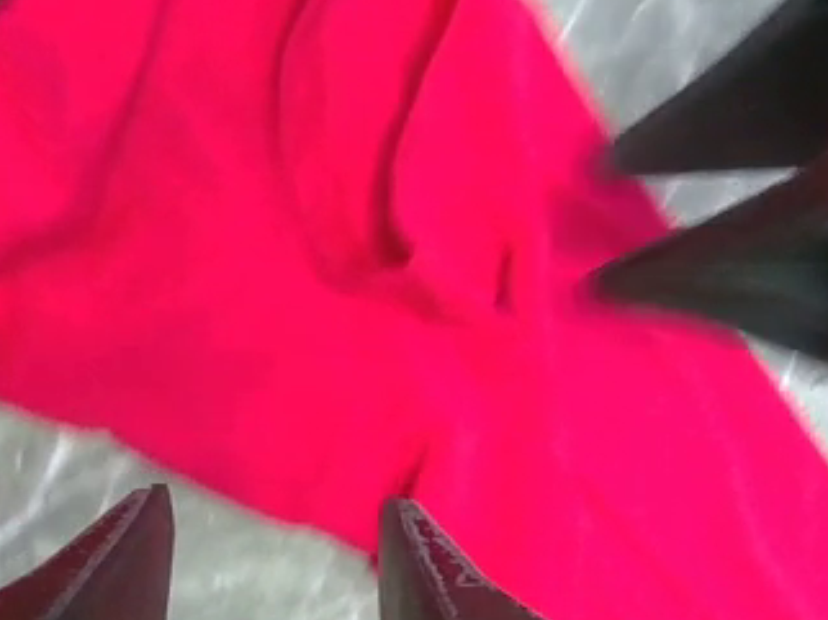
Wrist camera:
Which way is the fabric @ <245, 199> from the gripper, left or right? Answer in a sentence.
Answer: To bring the tool in line with the fabric @ <245, 199>, nudge it left.
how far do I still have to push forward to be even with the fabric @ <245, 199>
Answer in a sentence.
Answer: The fingertips would draw level with the fabric @ <245, 199> after a forward move of 159 mm.
